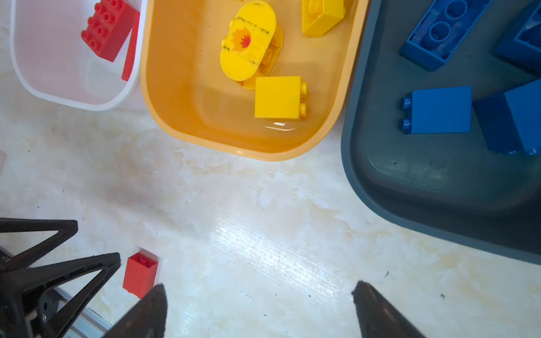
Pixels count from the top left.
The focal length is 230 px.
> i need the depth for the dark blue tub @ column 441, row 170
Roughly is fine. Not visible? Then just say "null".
0.19 m or so.
